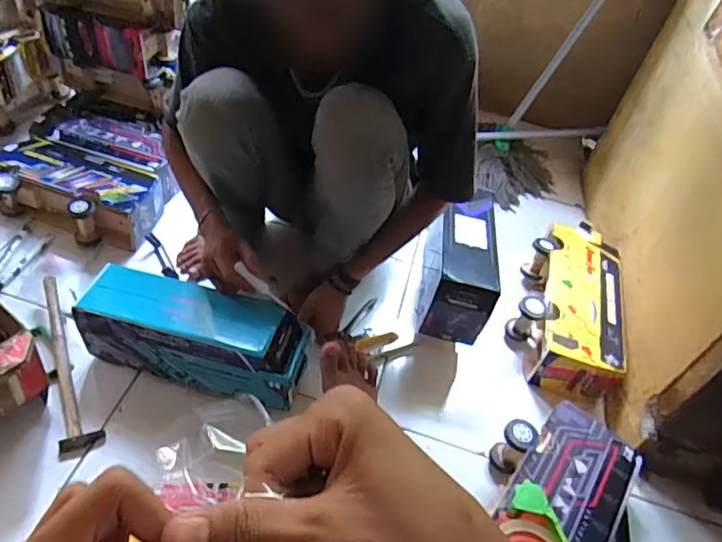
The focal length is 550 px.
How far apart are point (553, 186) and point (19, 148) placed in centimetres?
130.3

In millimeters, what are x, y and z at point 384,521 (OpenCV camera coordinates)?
(8, 94, 209)

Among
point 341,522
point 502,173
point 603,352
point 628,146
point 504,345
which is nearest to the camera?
point 341,522

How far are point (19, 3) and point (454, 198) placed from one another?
1126 mm

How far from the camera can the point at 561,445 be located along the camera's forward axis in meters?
0.83

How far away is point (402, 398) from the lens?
42.22 inches

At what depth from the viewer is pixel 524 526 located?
68.2 cm

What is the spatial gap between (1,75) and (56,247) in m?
0.45

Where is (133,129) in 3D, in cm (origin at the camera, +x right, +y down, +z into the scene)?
(-52.4, -32.4, 120.3)

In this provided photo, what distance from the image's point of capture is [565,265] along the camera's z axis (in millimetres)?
1123

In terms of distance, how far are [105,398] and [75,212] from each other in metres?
0.38

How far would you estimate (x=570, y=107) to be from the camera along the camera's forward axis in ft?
5.63

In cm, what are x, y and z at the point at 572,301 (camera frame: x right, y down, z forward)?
(38.9, 5.6, 106.2)

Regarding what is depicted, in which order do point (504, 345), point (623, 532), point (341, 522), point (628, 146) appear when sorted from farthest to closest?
point (628, 146) > point (504, 345) > point (623, 532) > point (341, 522)

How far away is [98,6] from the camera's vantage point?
3.608 ft

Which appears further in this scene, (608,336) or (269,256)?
(269,256)

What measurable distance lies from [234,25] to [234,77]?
89mm

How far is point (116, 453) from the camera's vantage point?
0.82 meters

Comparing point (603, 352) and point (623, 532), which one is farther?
point (603, 352)

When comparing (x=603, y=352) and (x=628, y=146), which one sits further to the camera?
(x=628, y=146)

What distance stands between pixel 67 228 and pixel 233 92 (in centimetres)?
54.1

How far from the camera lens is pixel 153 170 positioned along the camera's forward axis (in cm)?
110.8

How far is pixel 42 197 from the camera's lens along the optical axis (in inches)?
41.17
